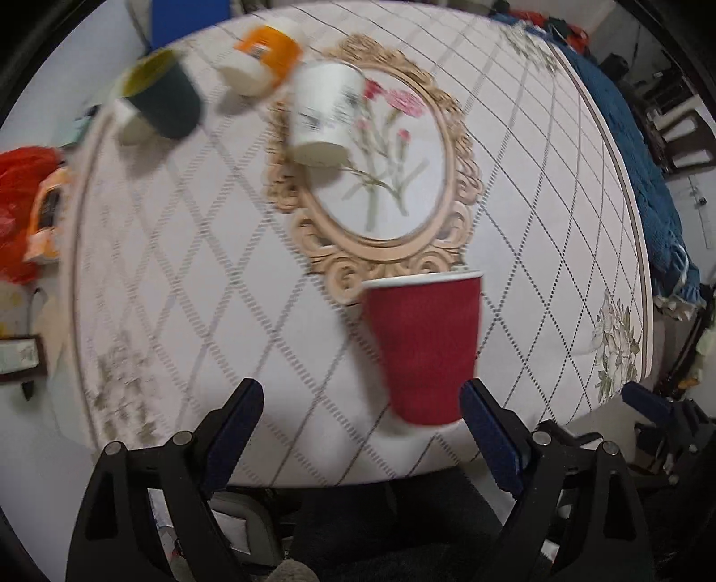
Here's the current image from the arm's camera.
Query: need distance the surface at (563, 353) to the surface at (466, 214)
I need it in centimetres. A rough figure will do.
Result: 20 cm
Query: need distance the surface at (200, 163) to the surface at (190, 100)
I need it in centimetres. A rough figure will do.
Result: 9 cm
Query: need distance the surface at (146, 352) to the surface at (255, 200)
I need it in centimetres. A rough figure will do.
Result: 20 cm
Query: Could you estimate how far the surface at (255, 200) is from the camera? I need it in centimetres. A rough figure will do.
Result: 24 cm
Query: At what distance from the camera does the surface at (466, 214) appear? I need it in centimetres. A rough figure will do.
Result: 25 cm
Query: The surface at (443, 212) — depth? I need it in centimetres. A rough figure will do.
Result: 25 cm
